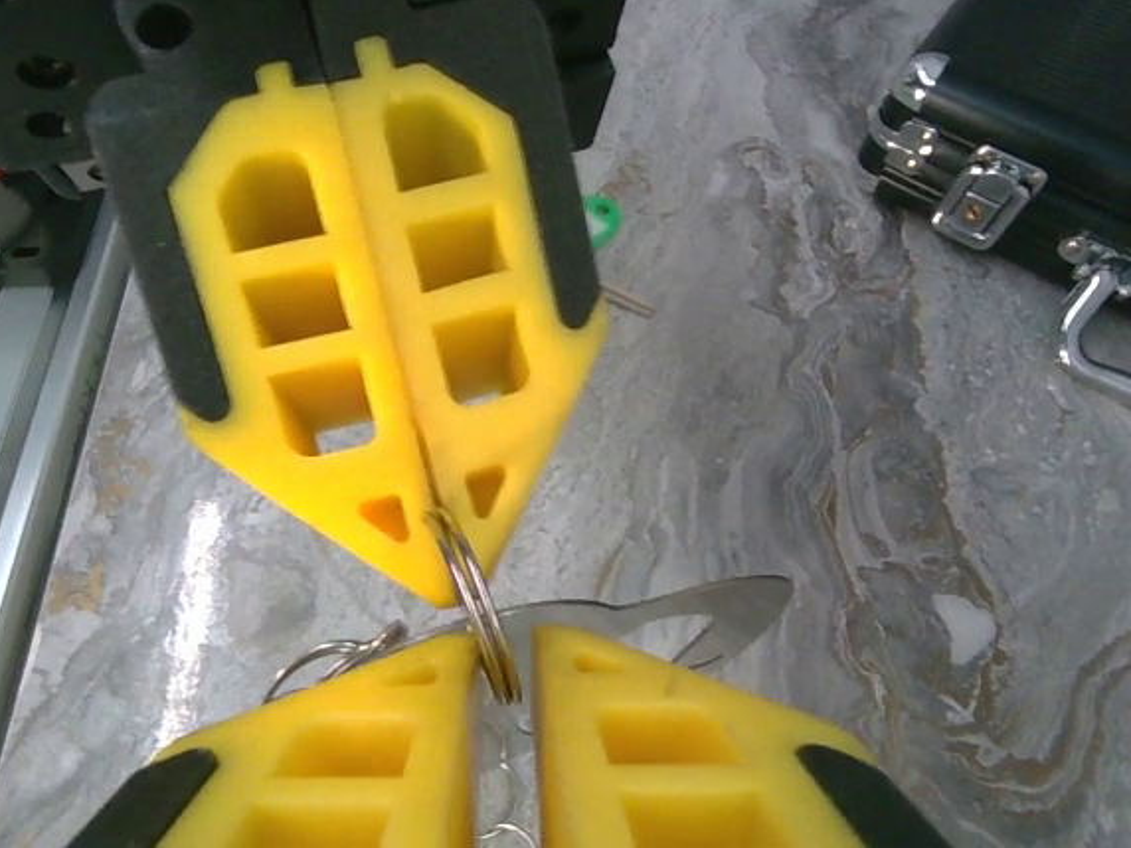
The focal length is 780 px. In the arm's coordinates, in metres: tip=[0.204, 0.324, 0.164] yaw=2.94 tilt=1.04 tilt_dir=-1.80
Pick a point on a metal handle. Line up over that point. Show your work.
Metal handle: at (1080, 299)
Going straight down, the gripper lands at: (487, 797)
Error right in the picture ≈ 0.218 m
Error up in the picture ≈ 0.154 m
Picture right, in the arm's axes = (cos(yaw), sin(yaw)) = (cos(2.94), sin(2.94)) = (-0.980, 0.200)
Picture up, in the arm's axes = (-sin(yaw), cos(yaw)) = (-0.200, -0.980)
Move = error right * picture right + error up * picture up = 0.218 * (-0.980, 0.200) + 0.154 * (-0.200, -0.980) = (-0.244, -0.107) m
Target = tip + move = (0.204, 0.324) + (-0.244, -0.107) = (-0.040, 0.217) m
Distance to move = sqrt((-0.244)^2 + (-0.107)^2) = 0.266 m
Already lined up (within 0.02 m)? 0.266 >= 0.02, so no
